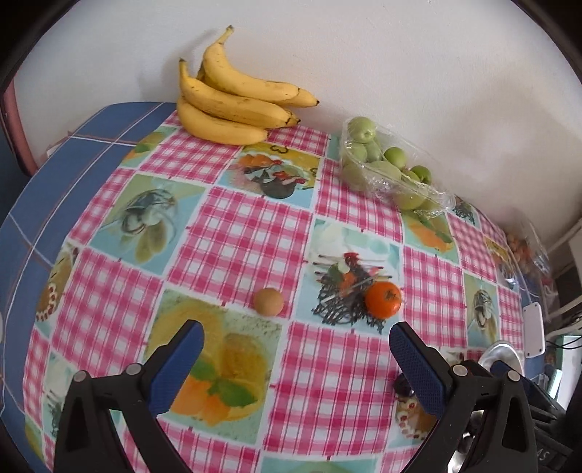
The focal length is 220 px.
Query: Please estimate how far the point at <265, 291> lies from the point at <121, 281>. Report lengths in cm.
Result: Around 14.8 cm.
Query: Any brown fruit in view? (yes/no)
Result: Yes.
